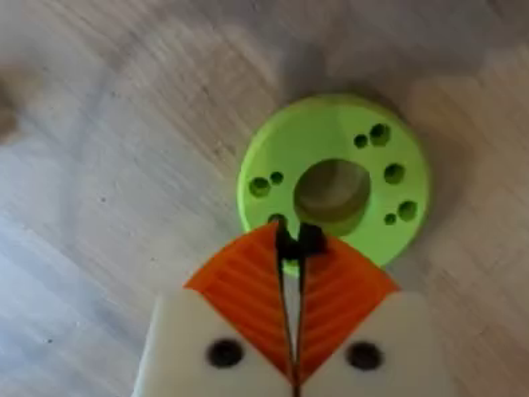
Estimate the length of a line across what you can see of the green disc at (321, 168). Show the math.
Real size ≈ 8.8 cm
Endpoints: (248, 149), (429, 197)
Size in the image = sqrt((429 - 248)^2 + (197 - 149)^2) = 187 px
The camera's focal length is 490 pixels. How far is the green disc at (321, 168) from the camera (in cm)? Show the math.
Depth = focal length * real size / size in the image = 490 * 8.8 / 187 = 23.1 cm
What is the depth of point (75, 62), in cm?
22.1
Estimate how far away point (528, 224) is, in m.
0.261
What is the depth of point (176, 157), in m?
0.240
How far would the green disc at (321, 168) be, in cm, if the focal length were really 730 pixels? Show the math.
Depth = focal length * real size / size in the image = 730 * 8.8 / 187 = 34.4 cm
